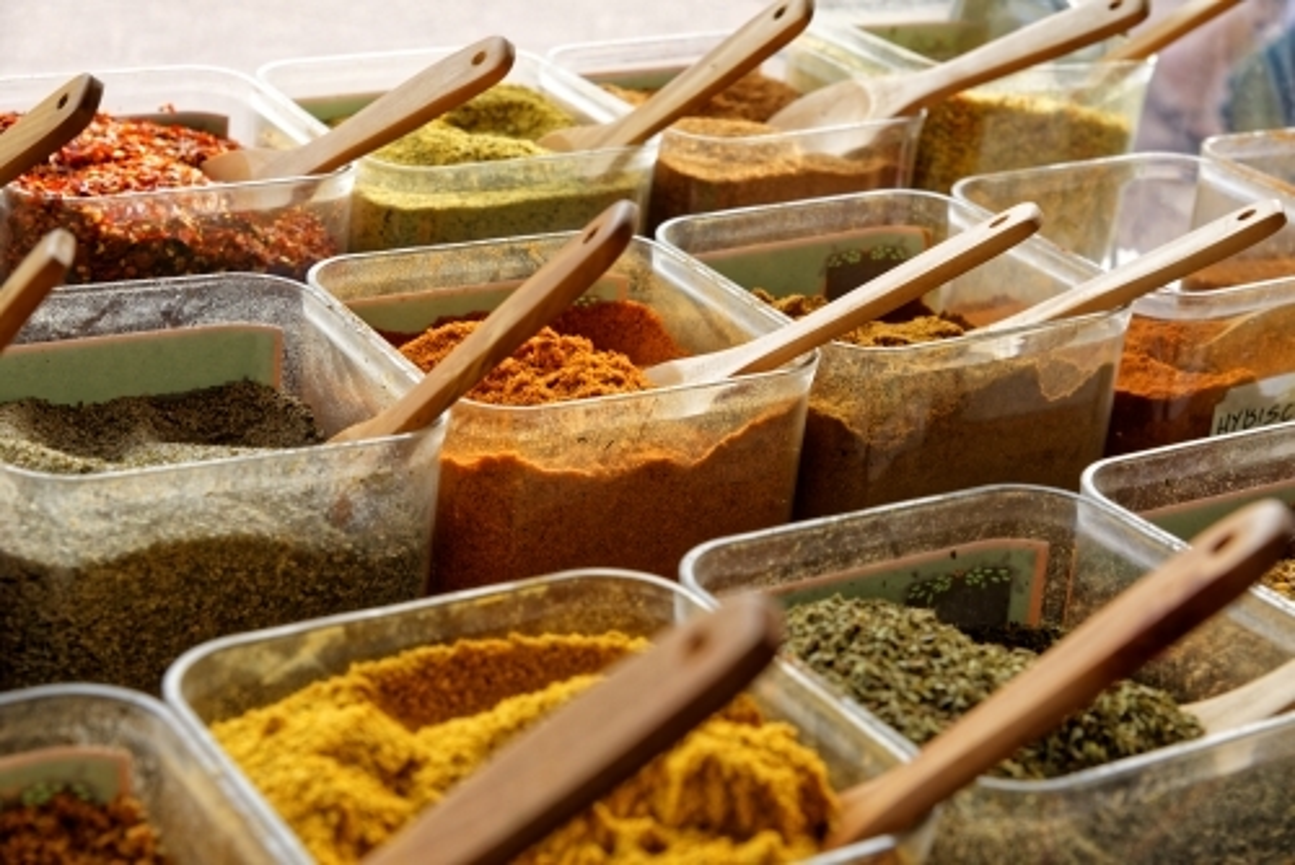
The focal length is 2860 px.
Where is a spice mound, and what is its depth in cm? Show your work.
Position in the image: (959, 679)
Endpoints: (788, 628), (1197, 736)
Apparent span = √((1197 - 788)² + (736 - 628)²) = 423 px
Real span ≈ 14.4 cm
Distance = focal length × real span / apparent span = 2860 × 14.4 / 423 = 97.4 cm
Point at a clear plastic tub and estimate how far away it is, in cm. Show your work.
Position in the image: (607, 438)
Endpoints: (312, 278), (793, 485)
Apparent span = √((793 - 312)² + (485 - 278)²) = 524 px
Real span ≈ 19.5 cm
Distance = focal length × real span / apparent span = 2860 × 19.5 / 524 = 106.4 cm
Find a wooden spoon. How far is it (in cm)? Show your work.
Position in the image: (855, 304)
Endpoints: (653, 381), (1037, 221)
Apparent span = √((1037 - 653)² + (381 - 221)²) = 416 px
Real span ≈ 16.4 cm
Distance = focal length × real span / apparent span = 2860 × 16.4 / 416 = 112.7 cm
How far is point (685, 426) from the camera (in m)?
1.068
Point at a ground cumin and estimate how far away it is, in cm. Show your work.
Position in the image: (760, 167)
Endpoints: (653, 172), (902, 161)
Apparent span = √((902 - 653)² + (172 - 161)²) = 249 px
Real span ≈ 11.4 cm
Distance = focal length × real span / apparent span = 2860 × 11.4 / 249 = 130.9 cm
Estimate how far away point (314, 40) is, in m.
1.503
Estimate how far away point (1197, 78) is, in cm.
160.2
